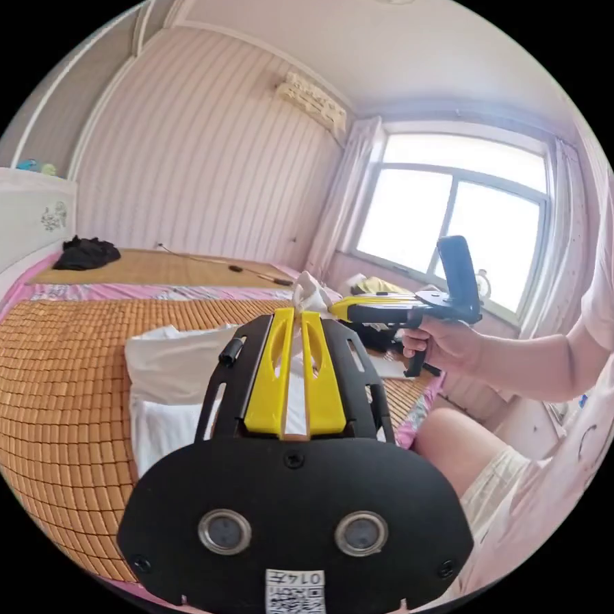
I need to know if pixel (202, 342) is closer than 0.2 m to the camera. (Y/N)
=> N.
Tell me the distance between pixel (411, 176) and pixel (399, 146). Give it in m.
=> 0.50 m.
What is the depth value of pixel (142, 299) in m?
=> 0.58 m.
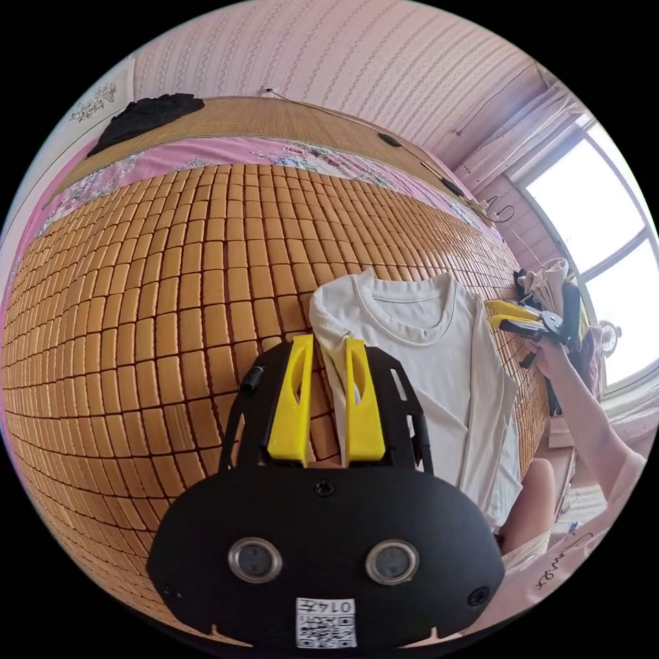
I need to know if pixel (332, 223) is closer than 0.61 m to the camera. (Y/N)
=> Y.
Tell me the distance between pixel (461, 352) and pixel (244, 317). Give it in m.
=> 0.31 m.
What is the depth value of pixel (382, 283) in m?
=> 0.24 m.
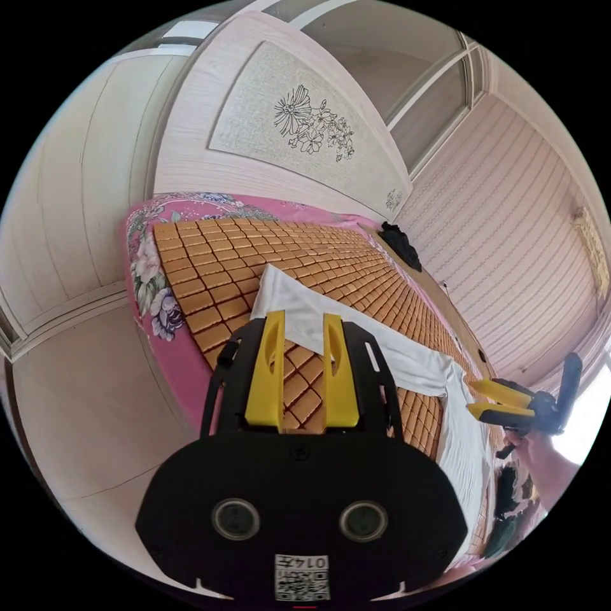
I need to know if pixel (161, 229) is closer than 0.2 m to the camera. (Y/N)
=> N.
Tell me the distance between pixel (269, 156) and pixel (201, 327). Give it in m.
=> 0.57 m.
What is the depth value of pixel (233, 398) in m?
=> 0.07 m.
